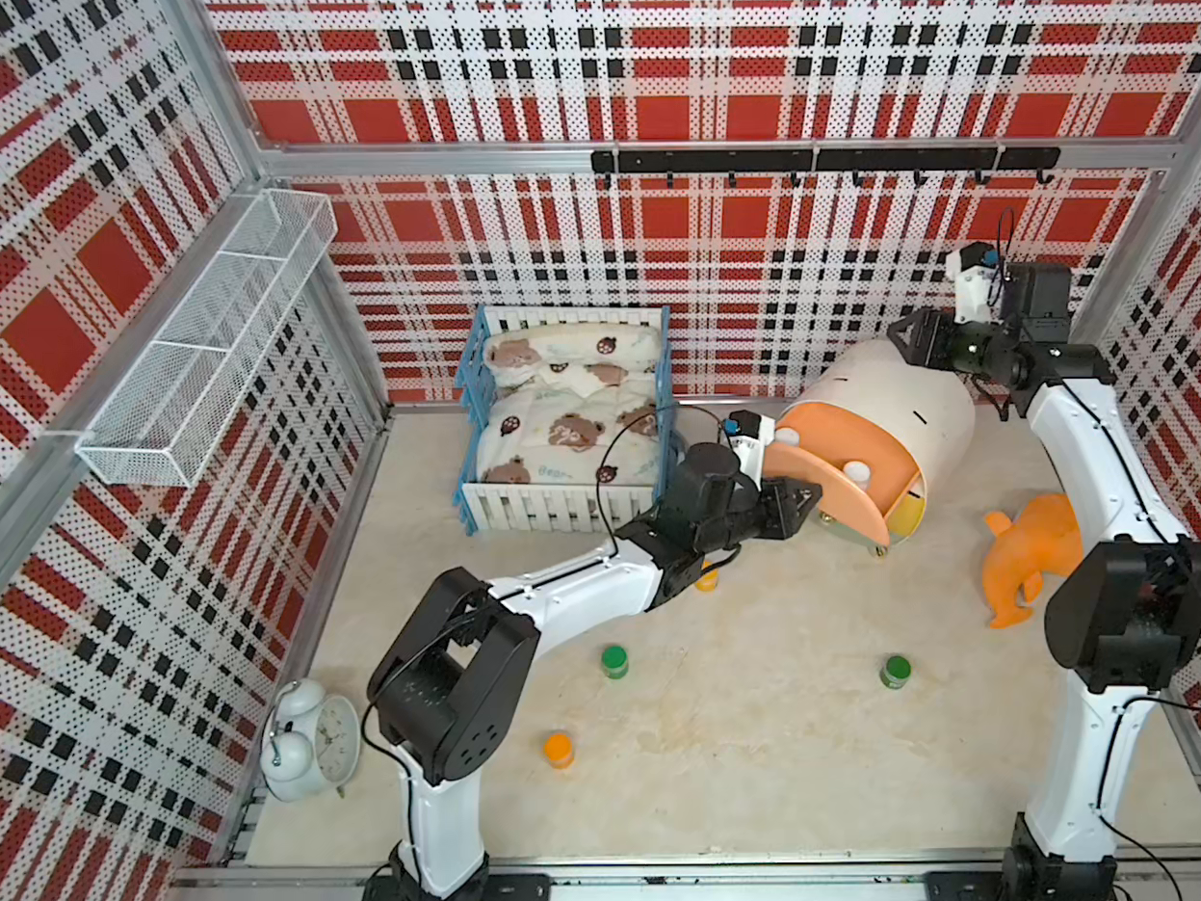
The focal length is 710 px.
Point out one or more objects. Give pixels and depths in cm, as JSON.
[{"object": "green paint can", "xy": [613, 660], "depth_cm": 90.2}, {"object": "orange paint can", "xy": [560, 754], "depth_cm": 83.2}, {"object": "black hook rail", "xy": [606, 164], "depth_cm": 89.7}]
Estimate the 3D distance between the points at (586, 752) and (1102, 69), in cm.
104.0
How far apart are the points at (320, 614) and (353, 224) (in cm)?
56.3
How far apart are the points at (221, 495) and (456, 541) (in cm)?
31.1
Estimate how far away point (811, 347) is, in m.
1.22
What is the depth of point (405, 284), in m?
1.11
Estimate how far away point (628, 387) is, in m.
1.12
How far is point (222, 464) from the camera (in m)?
0.87
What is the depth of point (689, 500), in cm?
68.9
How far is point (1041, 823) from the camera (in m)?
0.66
